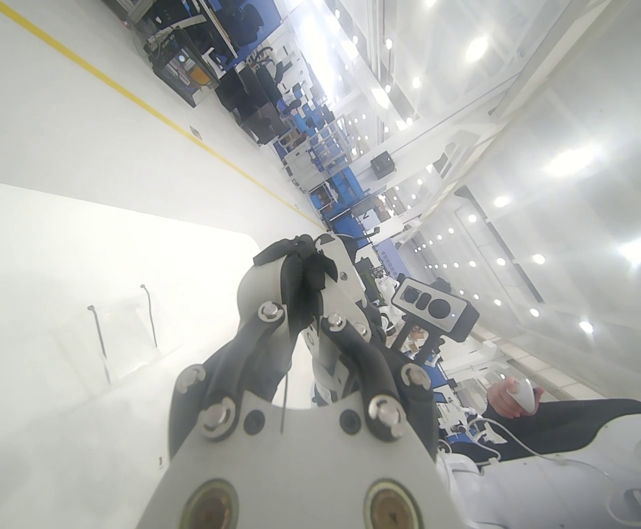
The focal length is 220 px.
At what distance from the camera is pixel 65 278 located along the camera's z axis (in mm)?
284

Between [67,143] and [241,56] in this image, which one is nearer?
[67,143]

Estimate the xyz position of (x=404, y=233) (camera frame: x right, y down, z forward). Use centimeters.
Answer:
(300.2, -92.3, 692.1)

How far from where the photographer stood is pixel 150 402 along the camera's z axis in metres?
0.296

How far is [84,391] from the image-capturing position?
24.9cm

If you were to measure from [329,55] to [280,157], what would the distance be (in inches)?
98.75

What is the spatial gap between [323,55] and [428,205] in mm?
4569

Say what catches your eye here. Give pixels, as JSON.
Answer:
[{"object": "black strand", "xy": [284, 400]}]

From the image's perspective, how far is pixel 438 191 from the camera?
19.236 ft

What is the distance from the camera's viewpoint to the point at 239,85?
3662 millimetres

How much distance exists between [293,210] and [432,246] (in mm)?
4838

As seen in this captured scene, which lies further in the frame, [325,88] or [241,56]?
[325,88]

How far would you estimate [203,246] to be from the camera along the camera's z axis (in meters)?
0.551

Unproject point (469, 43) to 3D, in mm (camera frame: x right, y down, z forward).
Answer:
(2572, -3489, 3546)

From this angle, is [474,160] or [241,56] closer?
[241,56]

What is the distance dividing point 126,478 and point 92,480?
3.2 cm

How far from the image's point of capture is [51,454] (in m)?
0.209

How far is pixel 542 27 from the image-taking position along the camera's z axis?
2.688m
